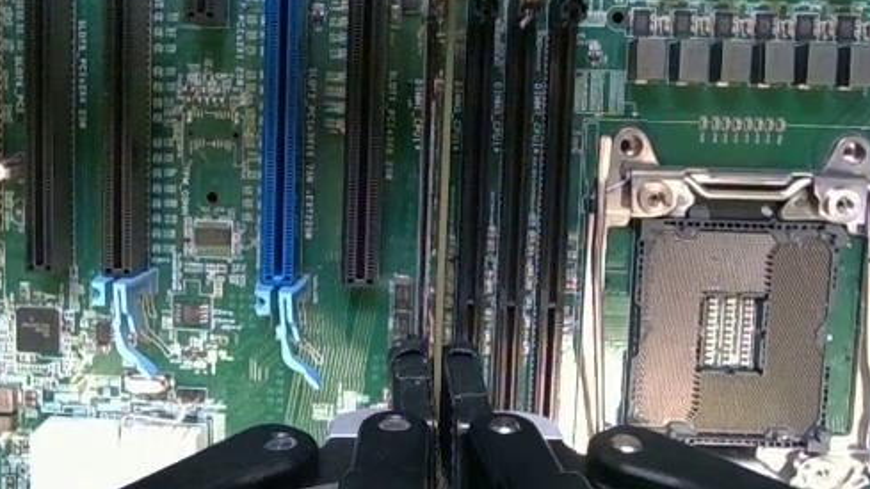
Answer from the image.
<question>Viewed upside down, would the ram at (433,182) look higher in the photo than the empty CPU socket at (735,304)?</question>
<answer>No.</answer>
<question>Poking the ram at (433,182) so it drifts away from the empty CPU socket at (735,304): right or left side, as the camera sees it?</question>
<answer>Right.</answer>
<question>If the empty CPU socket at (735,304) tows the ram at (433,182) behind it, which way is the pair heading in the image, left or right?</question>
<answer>Right.</answer>
